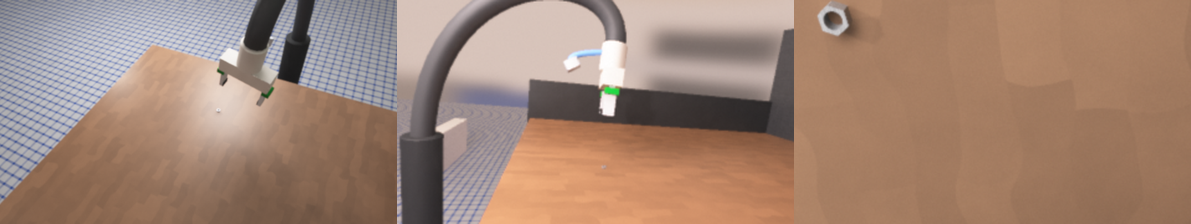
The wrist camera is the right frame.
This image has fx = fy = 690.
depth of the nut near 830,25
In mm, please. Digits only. 235
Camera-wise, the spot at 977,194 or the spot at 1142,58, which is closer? spot at 1142,58
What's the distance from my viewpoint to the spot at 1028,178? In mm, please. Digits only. 260
